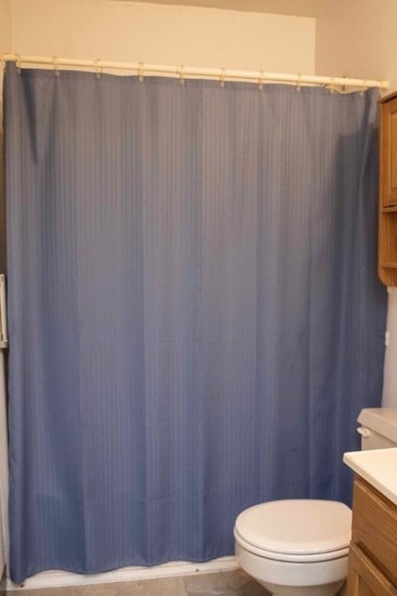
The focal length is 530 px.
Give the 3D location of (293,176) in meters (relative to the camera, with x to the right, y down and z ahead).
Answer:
(0.38, -0.48, 2.08)

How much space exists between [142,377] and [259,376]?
1.56 ft

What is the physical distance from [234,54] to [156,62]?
39cm

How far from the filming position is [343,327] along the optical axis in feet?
7.14

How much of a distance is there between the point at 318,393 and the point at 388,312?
0.44 metres

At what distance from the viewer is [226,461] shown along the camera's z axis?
215cm

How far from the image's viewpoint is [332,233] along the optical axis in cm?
213

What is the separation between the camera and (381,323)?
7.11 feet

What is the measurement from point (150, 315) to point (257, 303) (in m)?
0.43

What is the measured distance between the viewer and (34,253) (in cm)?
193

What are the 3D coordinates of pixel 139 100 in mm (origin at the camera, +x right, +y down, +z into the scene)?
(-216, -723, 1933)

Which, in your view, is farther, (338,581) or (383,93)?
(383,93)

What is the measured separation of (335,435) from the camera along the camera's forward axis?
2.22 metres

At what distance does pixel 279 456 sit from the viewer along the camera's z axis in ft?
7.20

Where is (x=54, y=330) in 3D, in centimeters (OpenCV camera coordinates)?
(-54, 12, 198)

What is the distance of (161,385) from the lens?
2.05 m

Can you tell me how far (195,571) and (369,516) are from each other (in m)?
1.16

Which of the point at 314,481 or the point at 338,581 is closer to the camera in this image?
the point at 338,581

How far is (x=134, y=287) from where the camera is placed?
201 cm

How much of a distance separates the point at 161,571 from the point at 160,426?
63cm

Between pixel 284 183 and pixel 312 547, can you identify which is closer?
pixel 312 547
